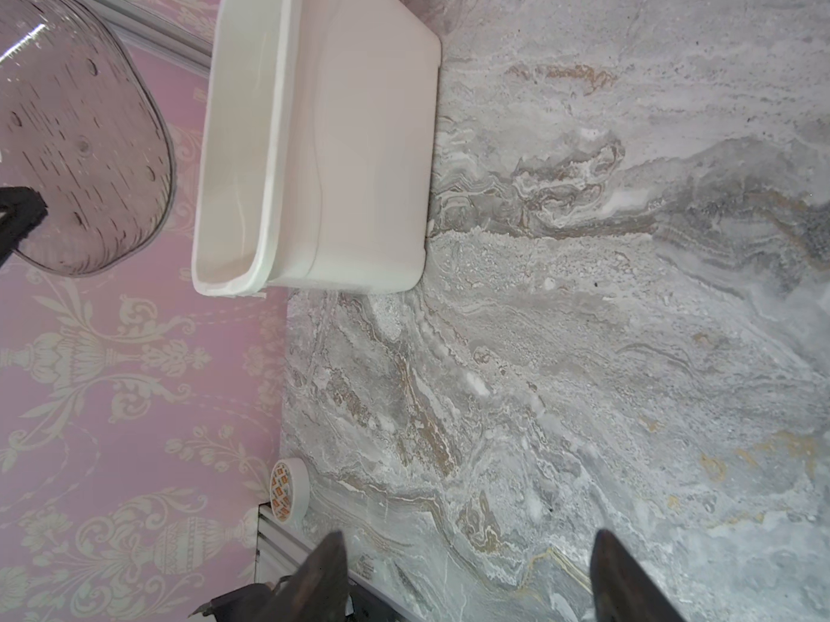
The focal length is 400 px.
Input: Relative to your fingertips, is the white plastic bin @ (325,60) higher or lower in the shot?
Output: Higher.
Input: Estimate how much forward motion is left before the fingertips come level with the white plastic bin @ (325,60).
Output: 340 mm.
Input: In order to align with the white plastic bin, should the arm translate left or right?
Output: Left.
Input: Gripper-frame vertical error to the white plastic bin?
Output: Up 124 mm.
